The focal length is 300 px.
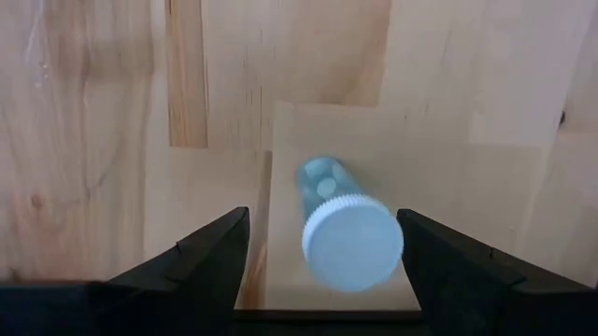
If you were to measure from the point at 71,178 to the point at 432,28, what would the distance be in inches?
6.49

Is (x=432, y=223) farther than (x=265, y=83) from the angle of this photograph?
No

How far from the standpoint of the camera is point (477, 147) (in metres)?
0.146

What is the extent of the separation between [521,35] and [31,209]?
227mm

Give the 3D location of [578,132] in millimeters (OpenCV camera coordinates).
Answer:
(141, -19, 151)

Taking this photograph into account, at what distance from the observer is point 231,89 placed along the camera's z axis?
0.407 ft

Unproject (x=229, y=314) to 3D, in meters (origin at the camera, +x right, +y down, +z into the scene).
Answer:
(-0.020, 0.041, 0.085)

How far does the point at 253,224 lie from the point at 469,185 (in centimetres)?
10.9

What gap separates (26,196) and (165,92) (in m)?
0.074

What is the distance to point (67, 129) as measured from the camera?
0.120 meters

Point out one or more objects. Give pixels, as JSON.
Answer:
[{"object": "blue-capped bottle", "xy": [345, 229]}]

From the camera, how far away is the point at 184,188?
133 mm

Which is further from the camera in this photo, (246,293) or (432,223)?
(246,293)

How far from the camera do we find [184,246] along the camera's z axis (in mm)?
73

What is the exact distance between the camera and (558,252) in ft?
0.563

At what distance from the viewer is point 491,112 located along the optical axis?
0.466ft

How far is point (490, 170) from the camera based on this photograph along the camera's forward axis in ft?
0.494

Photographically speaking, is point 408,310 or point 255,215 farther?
point 408,310
